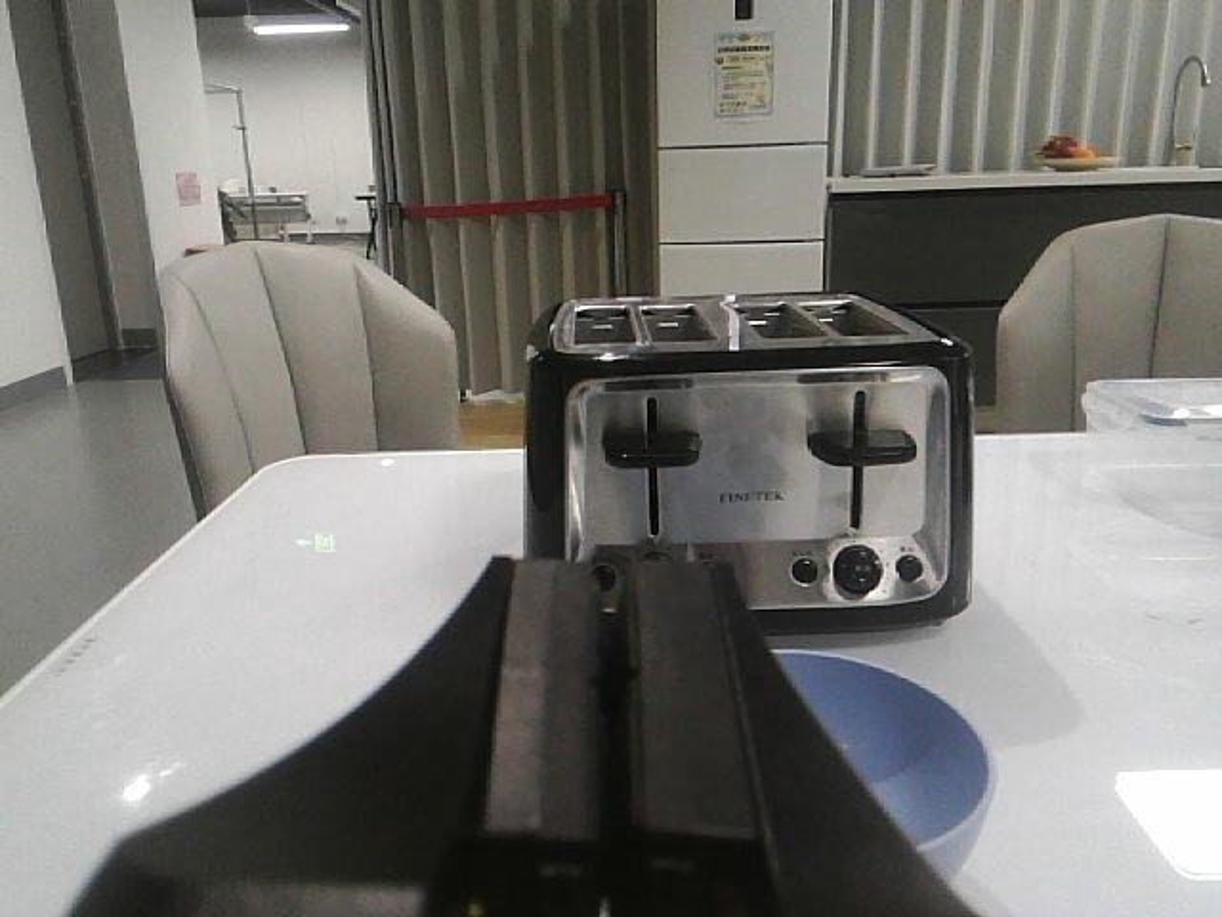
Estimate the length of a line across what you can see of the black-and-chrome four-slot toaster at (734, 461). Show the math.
Real span: about 25.0 cm
Edge pixels: (526, 461), (970, 461)
Apparent span = 970 - 526 = 444 px
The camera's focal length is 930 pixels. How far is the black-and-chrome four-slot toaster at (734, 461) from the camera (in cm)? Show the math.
Depth = focal length * real span / apparent span = 930 * 25.0 / 444 = 52.4 cm
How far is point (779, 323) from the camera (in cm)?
63.2
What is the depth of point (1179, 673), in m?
0.51
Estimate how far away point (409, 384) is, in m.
1.64
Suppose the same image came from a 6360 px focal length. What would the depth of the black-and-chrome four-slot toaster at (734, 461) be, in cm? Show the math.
Depth = focal length * real span / apparent span = 6360 * 25.0 / 444 = 358.1 cm
